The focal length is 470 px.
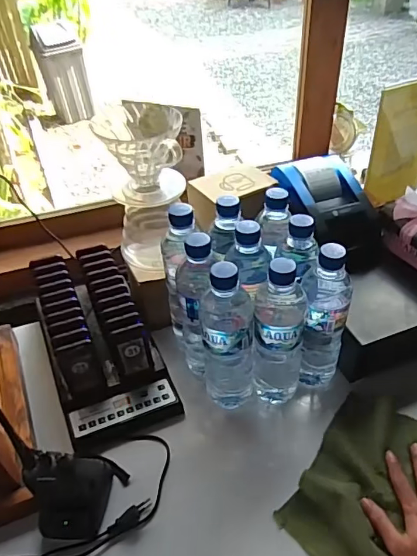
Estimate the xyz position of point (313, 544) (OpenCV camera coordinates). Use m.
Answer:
(0.117, 0.298, 0.480)

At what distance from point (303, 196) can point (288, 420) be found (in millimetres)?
334

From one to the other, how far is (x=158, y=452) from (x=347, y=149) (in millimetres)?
743

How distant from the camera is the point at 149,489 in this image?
1.804 ft

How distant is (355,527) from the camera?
0.481m

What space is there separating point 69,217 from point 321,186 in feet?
1.431

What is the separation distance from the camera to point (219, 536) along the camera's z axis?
0.506 m

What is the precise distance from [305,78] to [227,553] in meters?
0.796

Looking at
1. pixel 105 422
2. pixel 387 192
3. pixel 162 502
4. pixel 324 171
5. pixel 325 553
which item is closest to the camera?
pixel 325 553

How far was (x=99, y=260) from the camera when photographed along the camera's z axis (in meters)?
0.751

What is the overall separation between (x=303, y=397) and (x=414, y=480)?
7.45 inches

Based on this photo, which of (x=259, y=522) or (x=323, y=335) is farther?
(x=323, y=335)

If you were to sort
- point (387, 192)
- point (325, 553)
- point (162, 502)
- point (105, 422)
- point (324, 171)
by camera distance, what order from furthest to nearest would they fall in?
point (387, 192) → point (324, 171) → point (105, 422) → point (162, 502) → point (325, 553)

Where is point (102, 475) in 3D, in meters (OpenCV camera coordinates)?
(-0.123, 0.233, 0.541)

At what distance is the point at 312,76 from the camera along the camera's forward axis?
0.888m

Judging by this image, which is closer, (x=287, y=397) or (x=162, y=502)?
(x=162, y=502)

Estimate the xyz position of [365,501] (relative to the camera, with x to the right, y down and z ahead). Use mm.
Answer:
(184, 263, 506)

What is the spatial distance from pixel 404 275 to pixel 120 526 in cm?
54.6

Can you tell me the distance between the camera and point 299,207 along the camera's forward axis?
70.3cm

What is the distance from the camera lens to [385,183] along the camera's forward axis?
0.828 m

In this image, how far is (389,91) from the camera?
0.721 meters

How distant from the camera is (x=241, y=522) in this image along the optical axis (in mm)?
517

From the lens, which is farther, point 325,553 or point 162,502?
point 162,502
